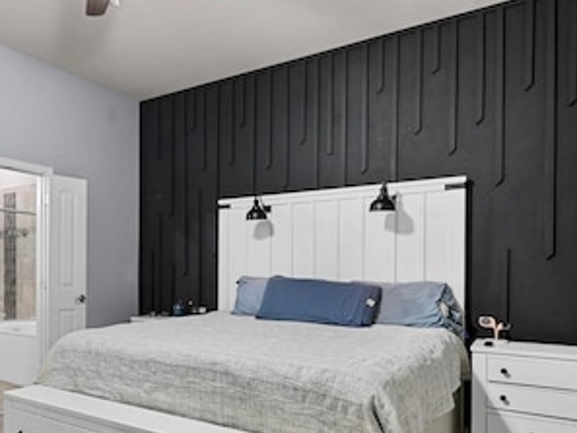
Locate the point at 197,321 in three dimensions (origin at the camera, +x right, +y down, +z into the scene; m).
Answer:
(-0.63, 0.71, 3.46)

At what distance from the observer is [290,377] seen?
204 cm

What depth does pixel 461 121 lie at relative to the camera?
394cm

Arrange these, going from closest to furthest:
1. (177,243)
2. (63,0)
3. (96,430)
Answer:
(96,430) < (63,0) < (177,243)

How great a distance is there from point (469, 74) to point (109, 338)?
9.49 feet

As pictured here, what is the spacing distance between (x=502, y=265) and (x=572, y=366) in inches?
32.1

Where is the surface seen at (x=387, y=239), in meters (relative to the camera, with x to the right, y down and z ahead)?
(0.64, 0.18, 3.96)

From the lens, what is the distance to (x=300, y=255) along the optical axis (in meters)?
4.24

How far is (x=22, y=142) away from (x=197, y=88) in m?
1.72

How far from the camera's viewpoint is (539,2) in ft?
12.4

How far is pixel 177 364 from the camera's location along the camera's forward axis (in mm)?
2244

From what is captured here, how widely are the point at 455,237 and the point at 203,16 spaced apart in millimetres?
2212

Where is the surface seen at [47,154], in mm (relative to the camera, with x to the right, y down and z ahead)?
(-1999, -521, 4145)

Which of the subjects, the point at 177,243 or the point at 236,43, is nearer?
the point at 236,43

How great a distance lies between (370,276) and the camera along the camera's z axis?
397cm

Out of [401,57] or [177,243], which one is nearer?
[401,57]

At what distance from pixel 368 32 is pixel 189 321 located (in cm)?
239

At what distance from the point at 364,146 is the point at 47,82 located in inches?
101

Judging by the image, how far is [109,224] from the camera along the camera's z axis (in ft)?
15.8

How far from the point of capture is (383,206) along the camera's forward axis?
3.80m

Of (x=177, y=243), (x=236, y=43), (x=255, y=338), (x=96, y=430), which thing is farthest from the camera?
(x=177, y=243)

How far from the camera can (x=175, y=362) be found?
7.39 ft

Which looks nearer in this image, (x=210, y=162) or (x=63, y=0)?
(x=63, y=0)
